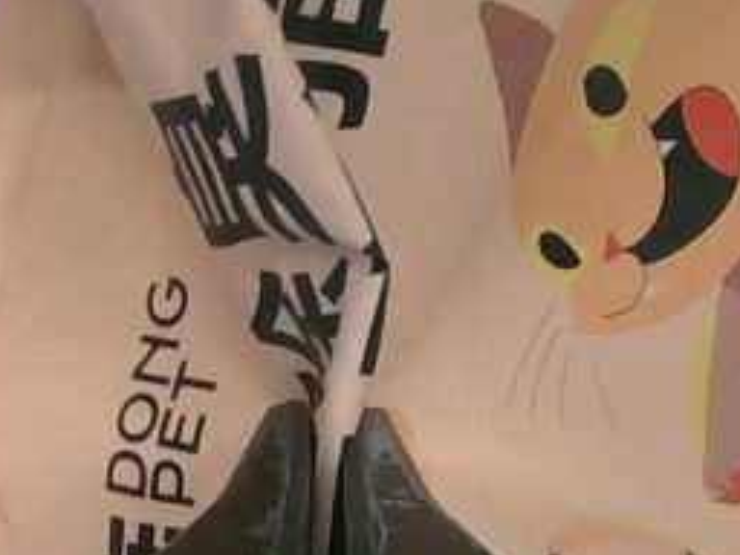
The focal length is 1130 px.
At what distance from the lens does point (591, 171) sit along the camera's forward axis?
182 millimetres

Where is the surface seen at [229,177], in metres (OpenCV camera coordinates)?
(-0.017, -0.012, 0.139)

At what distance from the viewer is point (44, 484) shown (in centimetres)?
16.1

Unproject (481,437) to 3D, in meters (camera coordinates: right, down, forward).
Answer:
(0.017, 0.024, 0.173)

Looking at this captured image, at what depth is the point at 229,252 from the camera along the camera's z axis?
0.489 ft

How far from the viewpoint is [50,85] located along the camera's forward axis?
170 mm

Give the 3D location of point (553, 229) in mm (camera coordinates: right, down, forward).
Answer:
(29, -8, 178)

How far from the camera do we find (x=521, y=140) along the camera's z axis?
0.16m

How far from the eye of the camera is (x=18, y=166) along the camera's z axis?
0.560ft

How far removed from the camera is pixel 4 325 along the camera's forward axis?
0.17 meters

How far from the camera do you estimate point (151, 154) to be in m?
0.16

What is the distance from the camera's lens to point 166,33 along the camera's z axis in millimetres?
132
